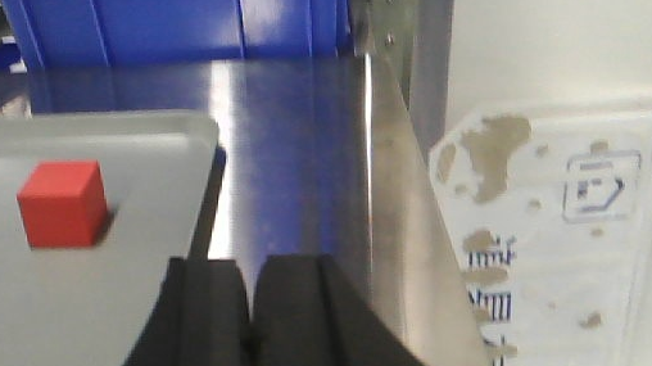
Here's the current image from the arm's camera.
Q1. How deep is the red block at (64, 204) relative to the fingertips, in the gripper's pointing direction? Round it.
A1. 8 in

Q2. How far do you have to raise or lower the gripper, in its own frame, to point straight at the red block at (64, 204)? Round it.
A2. Down 4 in

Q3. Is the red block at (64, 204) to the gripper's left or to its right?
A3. Left

